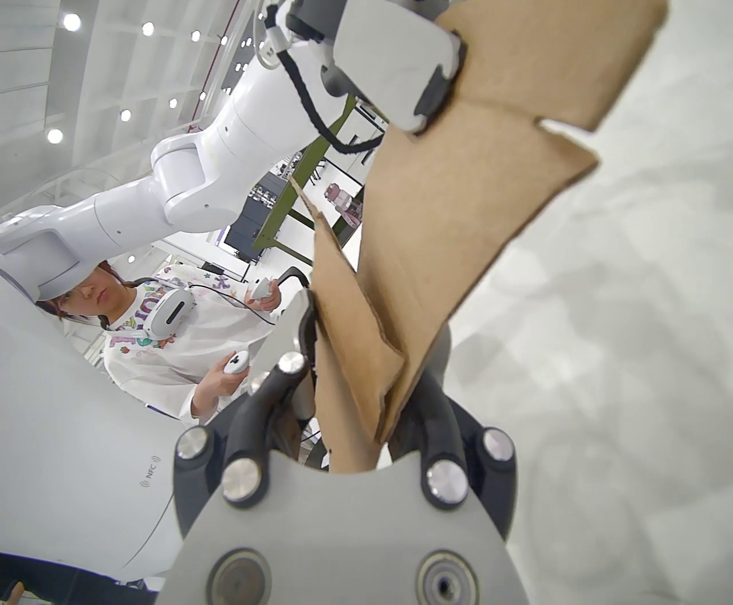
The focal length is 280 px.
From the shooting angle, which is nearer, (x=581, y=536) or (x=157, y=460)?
(x=581, y=536)

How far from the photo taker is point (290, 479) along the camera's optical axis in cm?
5.7

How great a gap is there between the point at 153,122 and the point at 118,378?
6.106m

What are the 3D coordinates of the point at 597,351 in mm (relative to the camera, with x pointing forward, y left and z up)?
(166, -150, -44)

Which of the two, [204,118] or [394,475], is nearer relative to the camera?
[394,475]

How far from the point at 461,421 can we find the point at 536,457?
0.151 m

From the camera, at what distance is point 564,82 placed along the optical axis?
1.42 inches

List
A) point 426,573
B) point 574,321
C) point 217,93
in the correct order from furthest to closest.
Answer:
point 217,93, point 574,321, point 426,573

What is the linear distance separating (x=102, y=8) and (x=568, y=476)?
5.517m

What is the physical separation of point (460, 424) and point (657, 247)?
0.195m

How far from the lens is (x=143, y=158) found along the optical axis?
492.4 cm

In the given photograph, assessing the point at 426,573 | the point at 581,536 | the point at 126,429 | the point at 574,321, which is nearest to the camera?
the point at 426,573

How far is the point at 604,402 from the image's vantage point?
5.97 inches

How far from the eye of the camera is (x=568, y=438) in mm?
158

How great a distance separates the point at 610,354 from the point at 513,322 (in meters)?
0.073

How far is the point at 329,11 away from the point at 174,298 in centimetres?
87.1

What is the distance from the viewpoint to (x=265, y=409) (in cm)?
6.9

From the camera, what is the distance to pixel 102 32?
118.99 inches

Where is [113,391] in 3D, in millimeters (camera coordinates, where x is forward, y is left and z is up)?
(358, 354, -154)

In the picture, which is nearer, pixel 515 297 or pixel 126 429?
pixel 515 297

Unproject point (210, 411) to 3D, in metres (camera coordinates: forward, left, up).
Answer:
(0.663, 0.386, -0.322)

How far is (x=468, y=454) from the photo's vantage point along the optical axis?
6.5 centimetres

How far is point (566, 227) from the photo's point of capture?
22.2 cm
